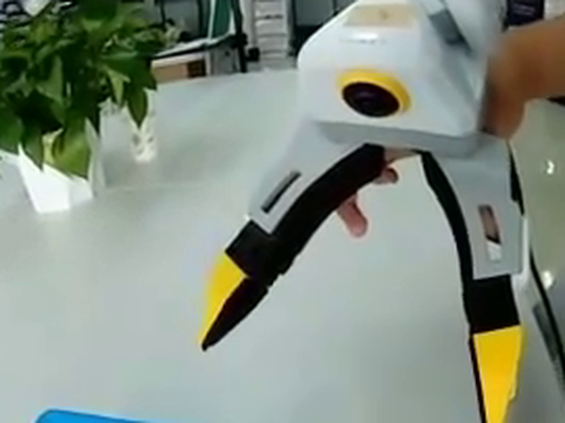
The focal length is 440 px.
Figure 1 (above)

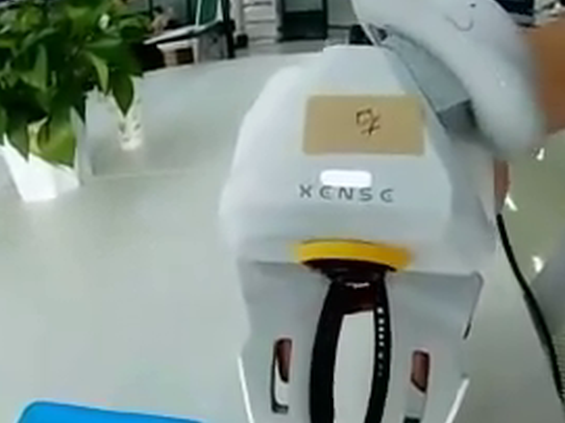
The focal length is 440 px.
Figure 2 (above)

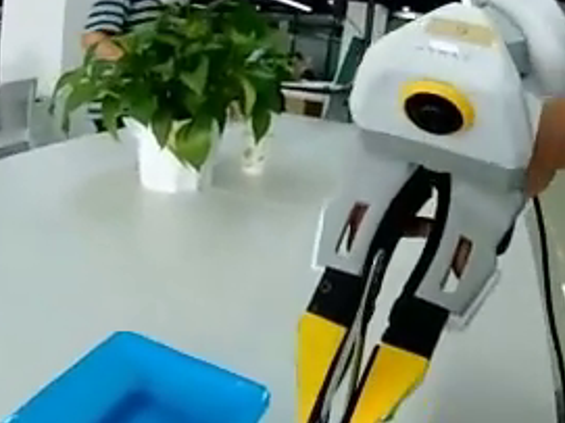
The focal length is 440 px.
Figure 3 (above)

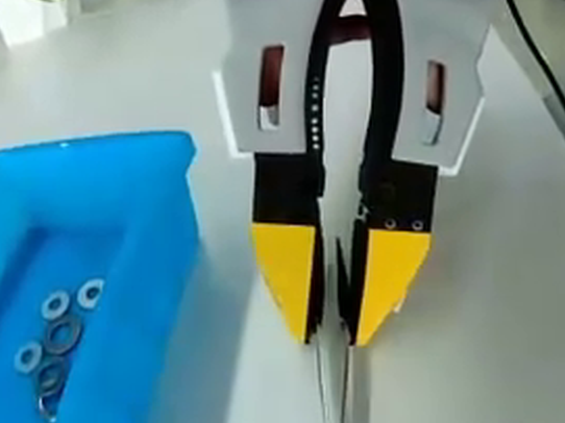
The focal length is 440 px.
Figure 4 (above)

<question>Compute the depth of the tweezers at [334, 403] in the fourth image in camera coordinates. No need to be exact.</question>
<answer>14 centimeters</answer>
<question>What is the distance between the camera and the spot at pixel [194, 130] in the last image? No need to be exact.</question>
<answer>28 centimeters</answer>
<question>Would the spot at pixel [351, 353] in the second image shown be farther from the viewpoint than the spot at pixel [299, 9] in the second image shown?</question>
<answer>no</answer>
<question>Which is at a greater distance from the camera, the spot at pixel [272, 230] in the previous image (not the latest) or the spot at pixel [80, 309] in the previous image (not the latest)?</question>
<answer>the spot at pixel [272, 230] in the previous image (not the latest)</answer>
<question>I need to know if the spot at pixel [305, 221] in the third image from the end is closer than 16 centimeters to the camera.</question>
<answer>yes</answer>
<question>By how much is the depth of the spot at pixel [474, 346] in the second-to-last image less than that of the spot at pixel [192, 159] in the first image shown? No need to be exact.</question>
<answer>37 centimeters</answer>
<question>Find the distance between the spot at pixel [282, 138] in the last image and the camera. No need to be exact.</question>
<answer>13 centimeters</answer>
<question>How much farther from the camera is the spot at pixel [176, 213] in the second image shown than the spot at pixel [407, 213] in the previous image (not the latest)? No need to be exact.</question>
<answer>31 centimeters</answer>
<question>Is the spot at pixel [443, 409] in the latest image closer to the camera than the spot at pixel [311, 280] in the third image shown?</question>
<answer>yes</answer>
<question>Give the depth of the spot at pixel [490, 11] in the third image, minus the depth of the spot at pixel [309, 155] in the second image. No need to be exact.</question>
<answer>6 centimeters</answer>
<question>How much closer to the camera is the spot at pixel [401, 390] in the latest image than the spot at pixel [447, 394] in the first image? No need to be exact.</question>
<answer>12 centimeters</answer>
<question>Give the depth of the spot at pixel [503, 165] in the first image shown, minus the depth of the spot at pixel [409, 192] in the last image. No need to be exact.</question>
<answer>5 centimeters</answer>
